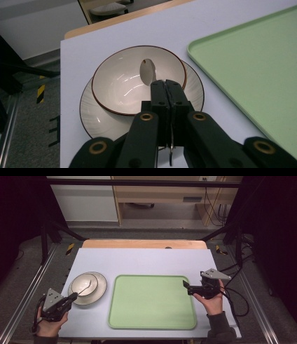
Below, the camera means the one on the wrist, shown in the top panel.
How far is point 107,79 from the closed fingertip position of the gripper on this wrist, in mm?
117

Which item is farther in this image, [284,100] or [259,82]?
[259,82]

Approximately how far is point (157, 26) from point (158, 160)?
32.3 cm

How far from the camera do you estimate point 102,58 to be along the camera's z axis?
0.33 meters

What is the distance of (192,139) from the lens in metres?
0.07

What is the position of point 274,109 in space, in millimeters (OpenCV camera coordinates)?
(175, 35, 211)

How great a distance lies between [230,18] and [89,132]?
1.347 feet

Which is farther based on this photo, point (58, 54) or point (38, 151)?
point (58, 54)

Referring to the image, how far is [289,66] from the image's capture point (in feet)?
0.84

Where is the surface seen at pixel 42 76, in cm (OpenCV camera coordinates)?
(-90.2, -6.3, 127.9)

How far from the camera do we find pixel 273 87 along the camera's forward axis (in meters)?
0.23

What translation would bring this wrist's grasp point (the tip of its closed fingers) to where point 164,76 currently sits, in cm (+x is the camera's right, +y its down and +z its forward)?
(1.3, -1.8, 10.2)

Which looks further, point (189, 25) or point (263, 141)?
point (189, 25)

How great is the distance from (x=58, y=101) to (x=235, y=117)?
3.838 ft

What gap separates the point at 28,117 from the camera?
3.362 ft

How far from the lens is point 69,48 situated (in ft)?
1.24

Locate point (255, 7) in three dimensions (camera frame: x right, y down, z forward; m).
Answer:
(0.288, -0.206, 0.404)

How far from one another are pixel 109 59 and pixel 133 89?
5.5 cm

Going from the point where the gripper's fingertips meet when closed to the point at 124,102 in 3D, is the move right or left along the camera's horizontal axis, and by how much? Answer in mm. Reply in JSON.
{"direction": "left", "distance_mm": 44}

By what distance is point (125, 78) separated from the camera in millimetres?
226

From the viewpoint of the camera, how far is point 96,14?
1.74m

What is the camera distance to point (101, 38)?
0.39 m

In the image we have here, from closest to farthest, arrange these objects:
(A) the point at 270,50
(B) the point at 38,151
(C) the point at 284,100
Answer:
(C) the point at 284,100 → (A) the point at 270,50 → (B) the point at 38,151

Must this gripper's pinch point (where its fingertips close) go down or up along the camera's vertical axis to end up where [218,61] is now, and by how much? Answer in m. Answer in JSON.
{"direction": "up", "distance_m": 0.050}

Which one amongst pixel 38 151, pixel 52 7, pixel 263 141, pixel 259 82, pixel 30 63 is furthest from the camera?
pixel 30 63

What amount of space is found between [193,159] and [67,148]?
8.00 inches

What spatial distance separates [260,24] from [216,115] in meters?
0.28
